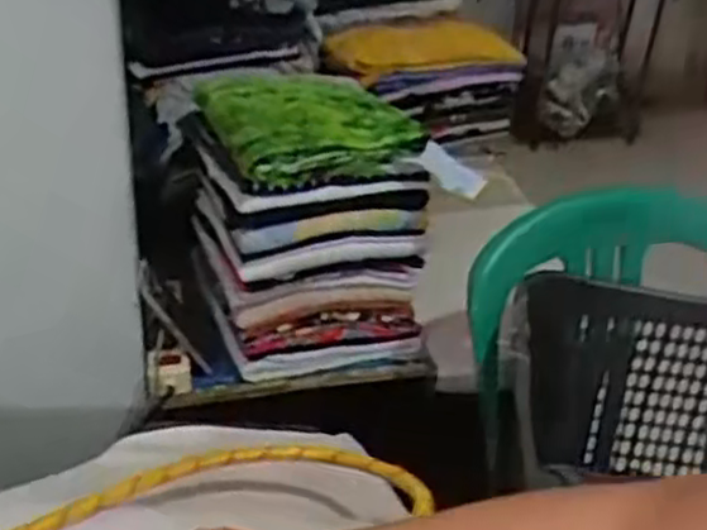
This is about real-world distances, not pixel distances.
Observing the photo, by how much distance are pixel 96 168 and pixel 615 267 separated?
79.7 cm

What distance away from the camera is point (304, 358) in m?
1.220

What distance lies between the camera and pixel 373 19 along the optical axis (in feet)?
6.654

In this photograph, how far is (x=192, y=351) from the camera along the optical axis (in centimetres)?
120.1

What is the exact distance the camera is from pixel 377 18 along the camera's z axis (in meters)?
2.002

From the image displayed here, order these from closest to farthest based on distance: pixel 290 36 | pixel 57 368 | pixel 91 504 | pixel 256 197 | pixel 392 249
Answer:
pixel 91 504 → pixel 256 197 → pixel 392 249 → pixel 57 368 → pixel 290 36

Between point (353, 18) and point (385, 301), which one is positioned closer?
point (385, 301)

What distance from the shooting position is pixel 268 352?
3.931 ft

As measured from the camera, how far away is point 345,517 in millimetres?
882

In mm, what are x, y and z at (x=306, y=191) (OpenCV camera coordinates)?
(-56, -88, 1098)

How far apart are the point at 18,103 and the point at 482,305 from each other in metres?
0.714

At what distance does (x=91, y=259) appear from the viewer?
138.3 centimetres

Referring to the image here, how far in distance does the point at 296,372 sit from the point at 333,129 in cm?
32.8

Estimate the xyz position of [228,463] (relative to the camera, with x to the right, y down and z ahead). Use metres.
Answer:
(-0.119, 0.189, 0.865)

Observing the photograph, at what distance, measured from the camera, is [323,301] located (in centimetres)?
119.4

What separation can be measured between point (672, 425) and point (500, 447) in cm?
23.8

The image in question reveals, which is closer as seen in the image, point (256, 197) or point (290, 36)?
point (256, 197)

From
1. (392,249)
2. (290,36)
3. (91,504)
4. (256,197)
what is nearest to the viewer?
(91,504)

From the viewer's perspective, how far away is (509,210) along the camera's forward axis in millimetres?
1662

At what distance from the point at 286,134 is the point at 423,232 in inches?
9.25

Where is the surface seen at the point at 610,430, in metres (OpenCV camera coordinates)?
(0.359, 0.232, 1.306)

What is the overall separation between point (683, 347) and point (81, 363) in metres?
0.972

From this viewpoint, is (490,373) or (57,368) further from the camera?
(57,368)
